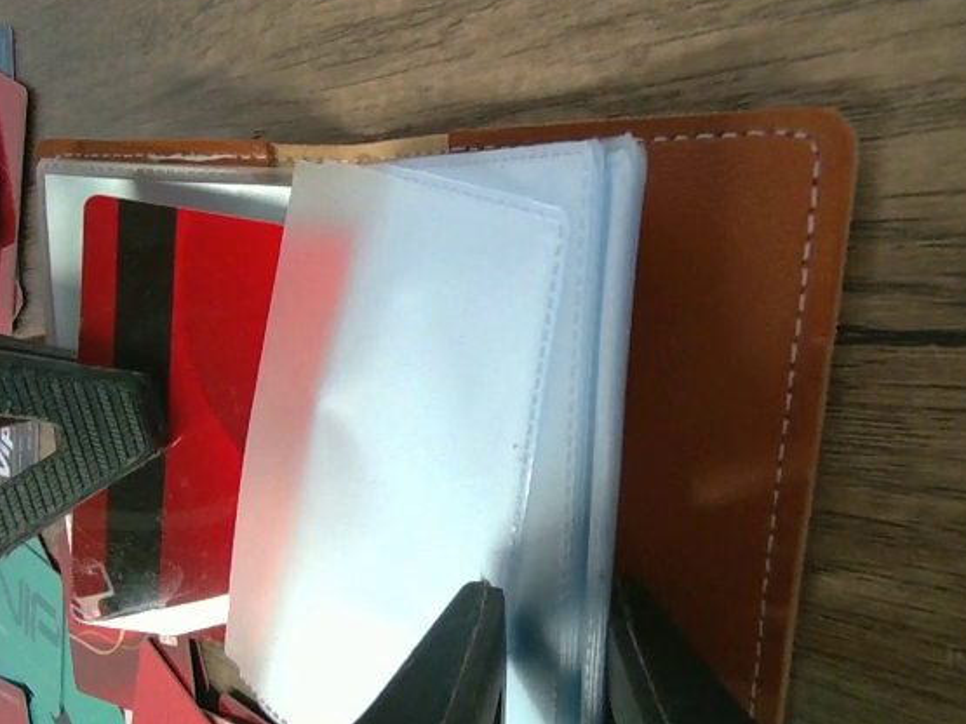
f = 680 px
Prompt: How far ahead, along the approach direction, is the red credit card at (178, 281) from the gripper fingers?
Response: Along the gripper's pointing direction, the red credit card at (178, 281) lies ahead of the fingertips by 4.8 centimetres.

Prompt: Whether the brown card holder at (749, 190) is to the gripper's right.
Response: yes

Prompt: Which direction and how far sideways to align the fingertips with the red credit card at (178, 281)?
Response: With respect to the gripper tips, the lateral displacement of the red credit card at (178, 281) is 6.9 centimetres left.

Prompt: how far is the brown card holder at (749, 190) in front of gripper along the direction its pointing
Response: In the gripper's forward direction, the gap from the tips to the brown card holder at (749, 190) measures 1.2 centimetres.

Prompt: Homework: in the wrist camera image, how far above or below the gripper axis is the brown card holder at (749, 190)?
Response: Relative to where the jaws point in the wrist view, the brown card holder at (749, 190) is 5.7 centimetres up.

